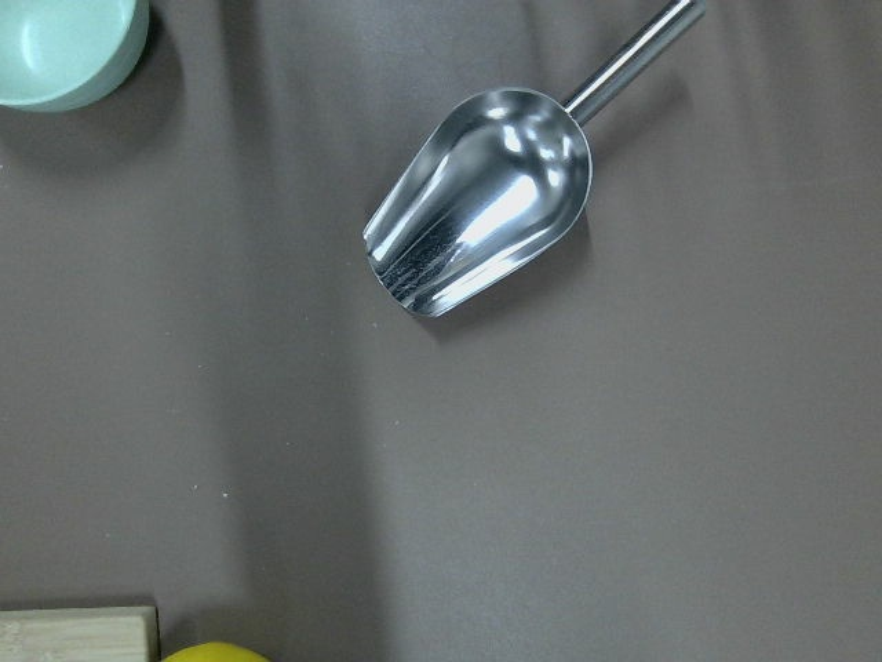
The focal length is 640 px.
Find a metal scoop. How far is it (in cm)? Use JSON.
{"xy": [494, 186], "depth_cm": 37.0}
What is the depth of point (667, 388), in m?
0.393
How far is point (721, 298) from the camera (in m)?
0.394
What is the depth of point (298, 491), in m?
0.401
